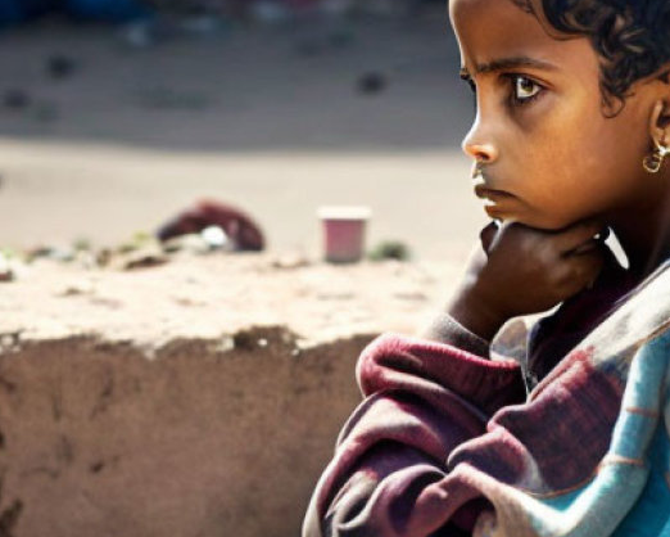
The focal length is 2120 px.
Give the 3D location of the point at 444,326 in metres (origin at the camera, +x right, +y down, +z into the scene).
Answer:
(0.13, 0.07, 2.58)

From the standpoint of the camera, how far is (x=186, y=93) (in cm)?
1018

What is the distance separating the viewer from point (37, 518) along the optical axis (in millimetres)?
3773

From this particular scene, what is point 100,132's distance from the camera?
9267mm

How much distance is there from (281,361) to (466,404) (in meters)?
1.20

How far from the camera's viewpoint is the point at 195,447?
3.72 metres

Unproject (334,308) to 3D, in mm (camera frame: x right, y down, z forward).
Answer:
(-1, 74, 3873)

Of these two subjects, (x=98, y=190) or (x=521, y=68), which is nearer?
(x=521, y=68)

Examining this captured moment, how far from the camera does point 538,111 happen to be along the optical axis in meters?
2.44

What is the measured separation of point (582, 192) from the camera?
2.47m

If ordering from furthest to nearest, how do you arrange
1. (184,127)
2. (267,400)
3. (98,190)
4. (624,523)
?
(184,127) → (98,190) → (267,400) → (624,523)

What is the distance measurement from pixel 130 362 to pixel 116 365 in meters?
0.03

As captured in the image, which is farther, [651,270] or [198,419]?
[198,419]

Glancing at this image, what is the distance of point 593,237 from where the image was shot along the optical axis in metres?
2.55

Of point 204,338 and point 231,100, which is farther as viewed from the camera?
point 231,100

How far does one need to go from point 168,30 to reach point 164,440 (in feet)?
26.4

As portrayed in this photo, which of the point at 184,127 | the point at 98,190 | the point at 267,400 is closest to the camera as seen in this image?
the point at 267,400

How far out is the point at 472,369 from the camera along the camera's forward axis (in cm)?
251

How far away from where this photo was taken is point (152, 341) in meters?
3.69

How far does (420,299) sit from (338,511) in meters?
1.57

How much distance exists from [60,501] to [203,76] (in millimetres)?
6932

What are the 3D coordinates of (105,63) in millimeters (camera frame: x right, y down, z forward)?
(-1177, -1052, 10966)

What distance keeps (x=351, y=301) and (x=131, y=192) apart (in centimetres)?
385
